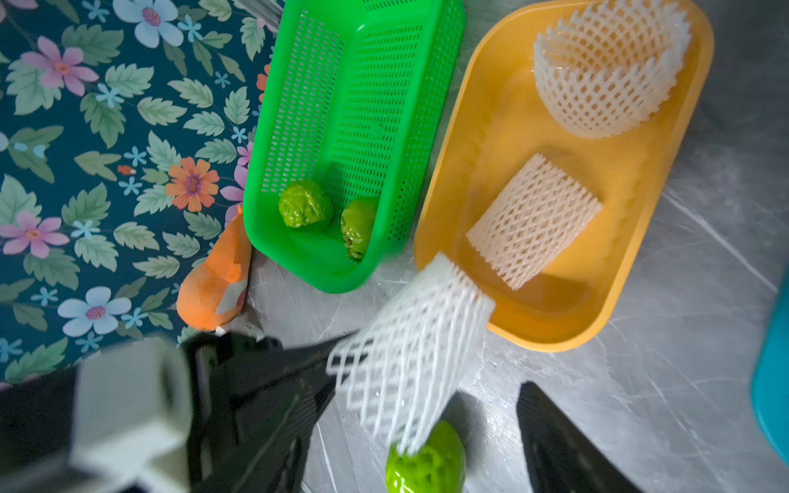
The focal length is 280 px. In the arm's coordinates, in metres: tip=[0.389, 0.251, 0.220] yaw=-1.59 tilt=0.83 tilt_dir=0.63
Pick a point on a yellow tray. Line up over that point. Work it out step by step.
Yellow tray: at (549, 315)
Spot straight below the gripper: (512, 339)
Error right in the image ≈ 0.020 m
Error up in the image ≈ 0.013 m
Image right, in the arm's axes = (cos(yaw), sin(yaw)) = (cos(-1.59), sin(-1.59)) = (-0.019, -1.000)
Image up, in the arm's axes = (-sin(yaw), cos(yaw)) = (1.000, -0.019)
Move = error right × image right + error up × image up = 0.020 × (-0.019, -1.000) + 0.013 × (1.000, -0.019) = (0.013, -0.020) m
Target = tip + move = (0.389, 0.251) + (0.013, -0.020) = (0.402, 0.231) m
Distance to move = √(0.013² + (-0.020)²) = 0.024 m
Lined up before moving (within 0.02 m)? 0.024 ≥ 0.02, so no
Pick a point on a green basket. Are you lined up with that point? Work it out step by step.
Green basket: at (363, 64)
Spot straight below the gripper: (512, 339)
Error right in the image ≈ -0.210 m
Error up in the image ≈ 0.349 m
Image right, in the arm's axes = (cos(yaw), sin(yaw)) = (cos(-1.59), sin(-1.59)) = (-0.019, -1.000)
Image up, in the arm's axes = (-sin(yaw), cos(yaw)) = (1.000, -0.019)
Move = error right × image right + error up × image up = -0.210 × (-0.019, -1.000) + 0.349 × (1.000, -0.019) = (0.353, 0.203) m
Target = tip + move = (0.389, 0.251) + (0.353, 0.203) = (0.742, 0.454) m
Distance to move = √(0.353² + 0.203²) = 0.407 m
Lined up (within 0.02 m)? 0.407 ≥ 0.02, so no
